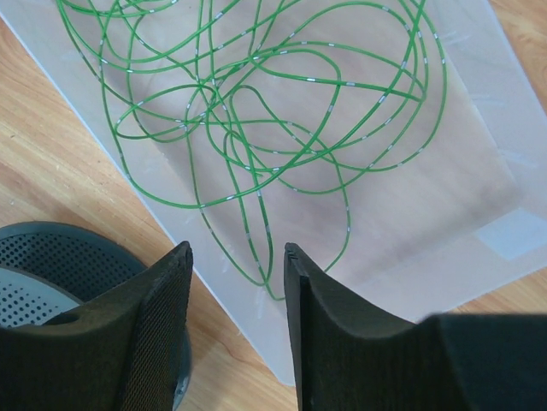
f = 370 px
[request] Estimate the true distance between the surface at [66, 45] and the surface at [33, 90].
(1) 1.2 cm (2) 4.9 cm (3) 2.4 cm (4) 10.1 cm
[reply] 2
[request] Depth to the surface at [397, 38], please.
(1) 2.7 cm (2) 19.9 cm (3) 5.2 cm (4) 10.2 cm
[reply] 2
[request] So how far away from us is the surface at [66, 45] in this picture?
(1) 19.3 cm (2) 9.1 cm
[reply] 1
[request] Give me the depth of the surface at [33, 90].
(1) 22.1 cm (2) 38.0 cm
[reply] 1
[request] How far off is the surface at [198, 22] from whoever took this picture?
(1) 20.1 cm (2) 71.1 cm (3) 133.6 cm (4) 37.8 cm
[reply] 1
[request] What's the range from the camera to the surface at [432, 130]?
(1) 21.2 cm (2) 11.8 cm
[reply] 1
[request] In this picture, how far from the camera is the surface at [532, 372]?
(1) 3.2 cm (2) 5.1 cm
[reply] 1
